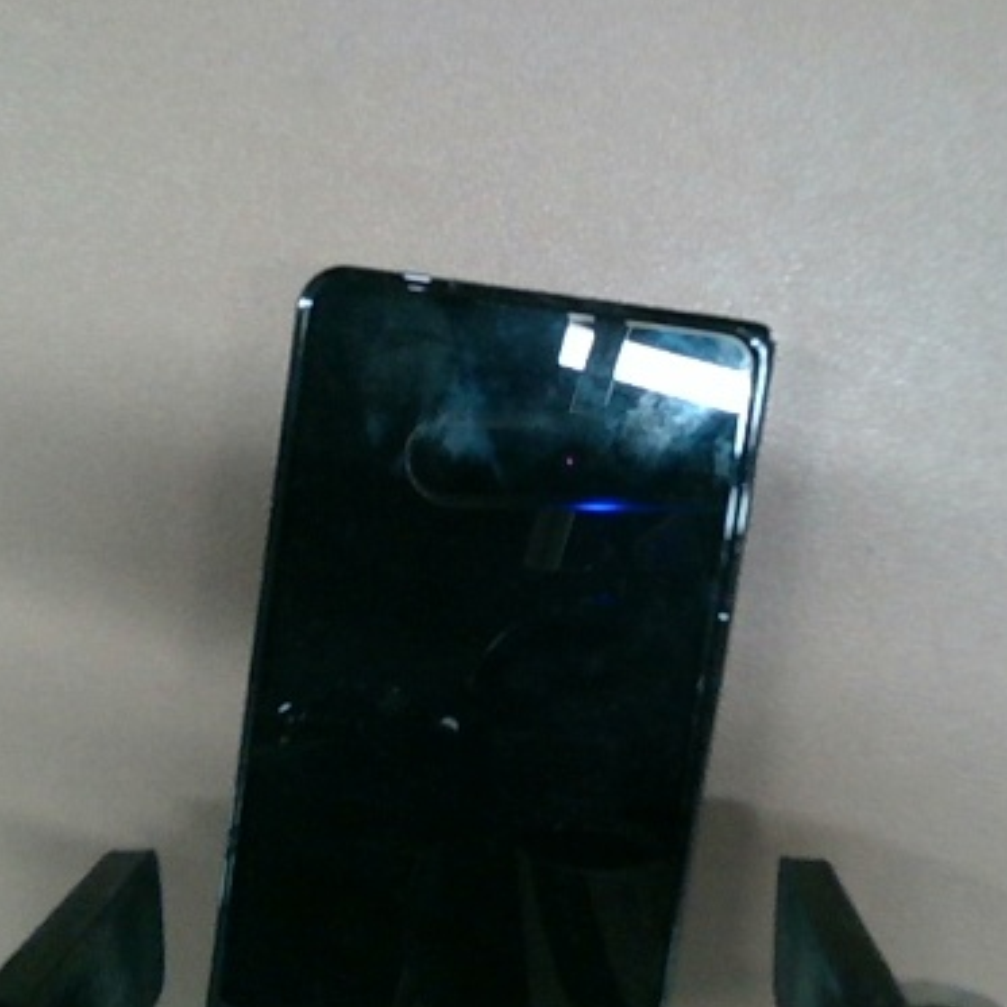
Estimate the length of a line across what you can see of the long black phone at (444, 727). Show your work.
Actual size ≈ 6.5 cm
Edges: (247, 702), (705, 762)
Apparent size = √((705 − 247)² + (762 − 702)²) = 462 px
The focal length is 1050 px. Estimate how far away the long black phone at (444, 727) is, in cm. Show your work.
Distance from the camera = focal length × actual size / apparent size = 1050 × 6.5 / 462 = 14.8 cm
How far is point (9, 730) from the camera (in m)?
0.17
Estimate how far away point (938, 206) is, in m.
0.16
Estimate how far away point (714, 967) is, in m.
0.17
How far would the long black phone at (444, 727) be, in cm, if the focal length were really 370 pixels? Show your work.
Distance from the camera = focal length × actual size / apparent size = 370 × 6.5 / 462 = 5.2 cm
